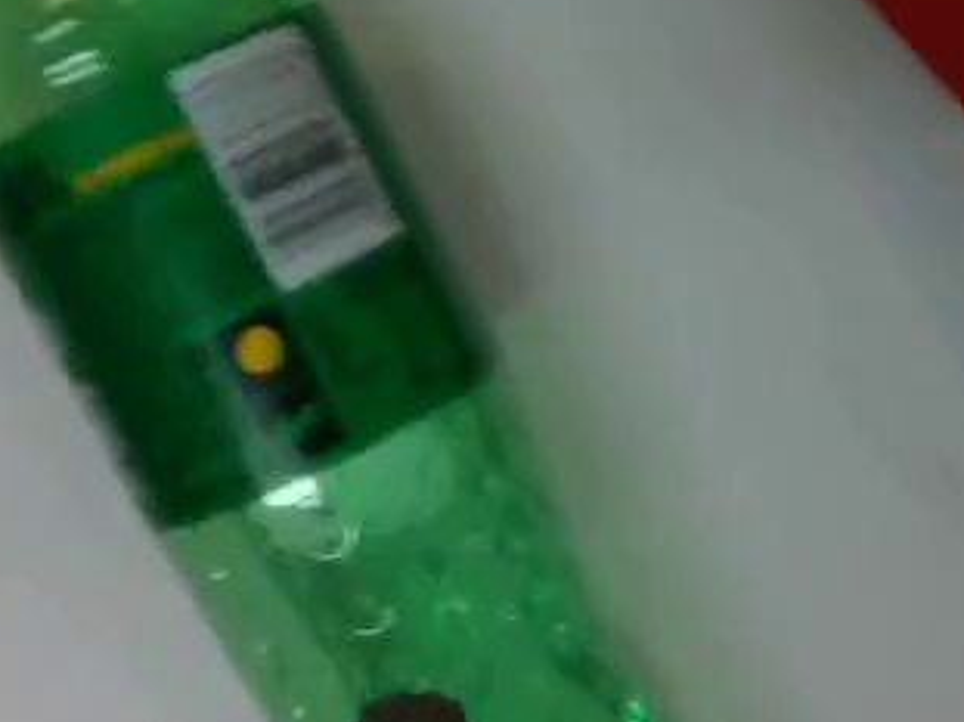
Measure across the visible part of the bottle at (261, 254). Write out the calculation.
Real span ≈ 5.8 cm
Endpoints: (63, 364), (404, 175)
Apparent span = √((404 - 63)² + (364 - 175)²) = 390 px
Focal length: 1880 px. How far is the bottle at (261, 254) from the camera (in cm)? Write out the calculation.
Depth = focal length × real span / apparent span = 1880 × 5.8 / 390 = 28.0 cm
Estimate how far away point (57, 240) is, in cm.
27.0
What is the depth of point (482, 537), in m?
0.289
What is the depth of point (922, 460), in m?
0.330
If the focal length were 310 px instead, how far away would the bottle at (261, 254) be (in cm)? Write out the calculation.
Depth = focal length × real span / apparent span = 310 × 5.8 / 390 = 4.6 cm
